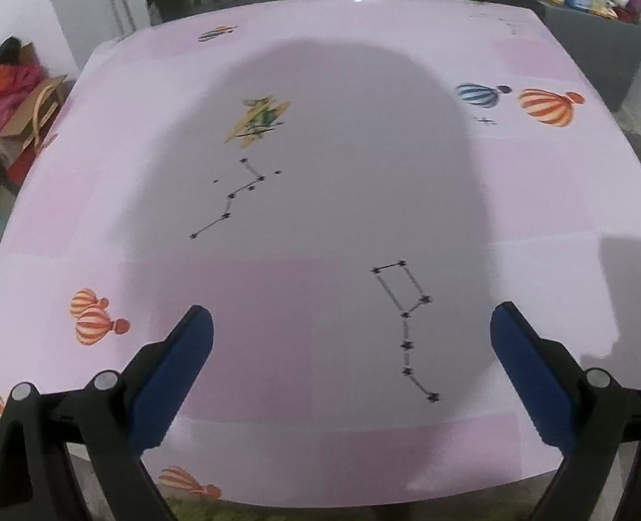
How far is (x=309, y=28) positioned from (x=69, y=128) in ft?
1.049

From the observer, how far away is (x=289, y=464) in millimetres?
146

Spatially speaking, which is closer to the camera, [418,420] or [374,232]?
[418,420]

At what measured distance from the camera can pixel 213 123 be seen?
10.94 inches

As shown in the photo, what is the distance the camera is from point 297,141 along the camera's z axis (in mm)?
256

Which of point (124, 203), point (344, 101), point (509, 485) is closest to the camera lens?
point (509, 485)

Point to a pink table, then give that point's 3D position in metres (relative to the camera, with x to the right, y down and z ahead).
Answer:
(328, 204), at (0.005, -0.036, 0.222)

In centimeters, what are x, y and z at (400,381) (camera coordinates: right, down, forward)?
(3.8, 6.0, 16.1)

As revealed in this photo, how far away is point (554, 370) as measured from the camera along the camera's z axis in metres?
0.066

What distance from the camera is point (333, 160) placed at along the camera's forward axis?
241 millimetres

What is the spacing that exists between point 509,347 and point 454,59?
0.331 m

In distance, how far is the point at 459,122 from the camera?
252mm

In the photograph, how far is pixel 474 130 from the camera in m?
0.246

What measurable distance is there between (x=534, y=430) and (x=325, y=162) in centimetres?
21.7

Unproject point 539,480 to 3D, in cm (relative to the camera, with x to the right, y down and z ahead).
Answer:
(10.3, 11.6, 12.3)

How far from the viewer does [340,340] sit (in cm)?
17.6

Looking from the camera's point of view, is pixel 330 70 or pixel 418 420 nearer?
pixel 418 420
